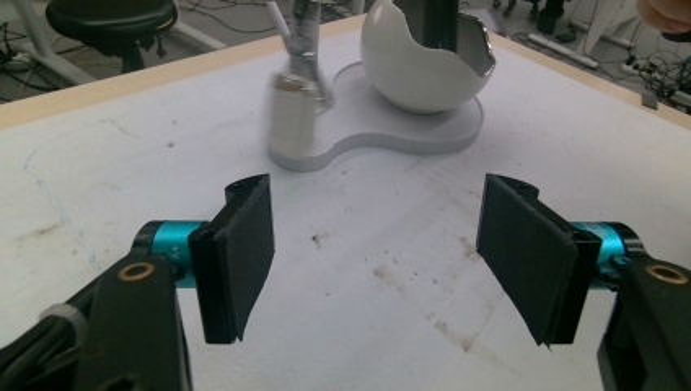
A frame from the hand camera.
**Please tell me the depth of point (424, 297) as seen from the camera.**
About 23.5cm

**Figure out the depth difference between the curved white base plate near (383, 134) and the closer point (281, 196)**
About 5.3cm

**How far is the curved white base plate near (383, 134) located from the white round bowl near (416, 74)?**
About 6.0cm

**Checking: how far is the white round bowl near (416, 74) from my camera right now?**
About 30.8cm

